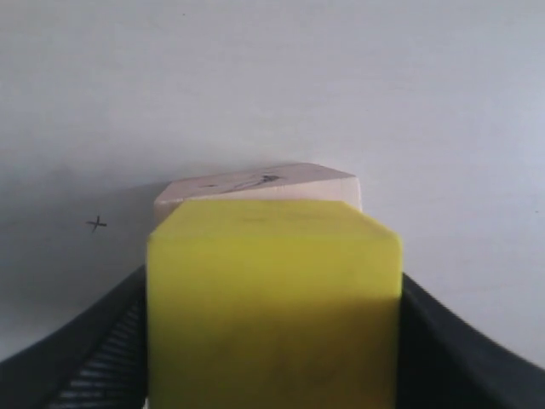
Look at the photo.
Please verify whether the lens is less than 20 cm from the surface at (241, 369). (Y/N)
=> Y
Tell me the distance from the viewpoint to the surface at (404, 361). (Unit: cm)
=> I'd say 10 cm.
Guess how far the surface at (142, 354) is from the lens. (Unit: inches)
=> It's roughly 4 in from the lens.
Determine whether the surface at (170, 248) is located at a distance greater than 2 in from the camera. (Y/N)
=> Y
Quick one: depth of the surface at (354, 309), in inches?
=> I'd say 4 in.
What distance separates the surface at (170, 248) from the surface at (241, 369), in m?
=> About 0.03 m.
